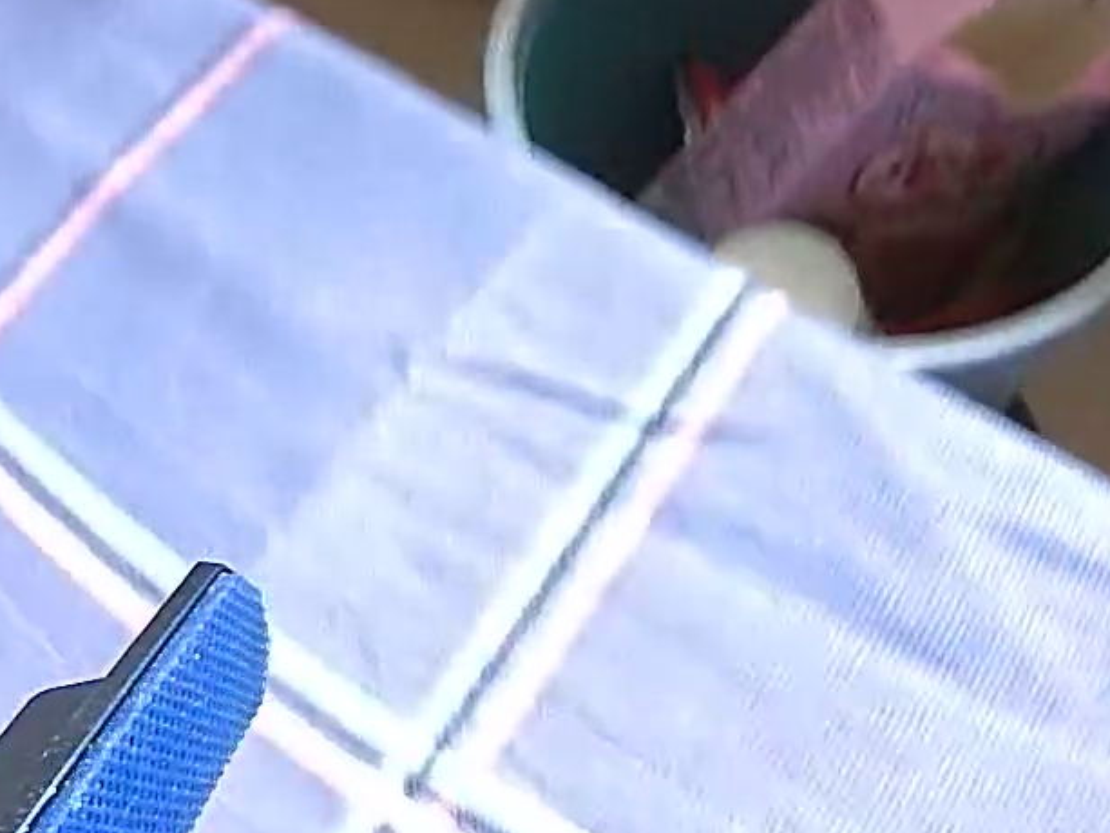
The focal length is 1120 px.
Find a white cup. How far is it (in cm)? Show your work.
Location: (803, 259)
Endpoints: (747, 230), (864, 302)
Size in the image = sqrt((864 - 747)^2 + (302 - 230)^2) = 137 px
Actual size: about 4.5 cm
Distance = focal length * actual size / size in the image = 1120 * 4.5 / 137 = 36.8 cm
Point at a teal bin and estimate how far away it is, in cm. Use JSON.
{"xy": [558, 6], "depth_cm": 38.5}
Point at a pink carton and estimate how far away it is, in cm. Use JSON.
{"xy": [884, 78], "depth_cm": 31.8}
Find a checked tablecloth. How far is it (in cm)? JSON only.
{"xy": [15, 404], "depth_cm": 21.8}
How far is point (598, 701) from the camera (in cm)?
19.0
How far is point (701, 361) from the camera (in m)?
0.231
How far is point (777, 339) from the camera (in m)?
0.234
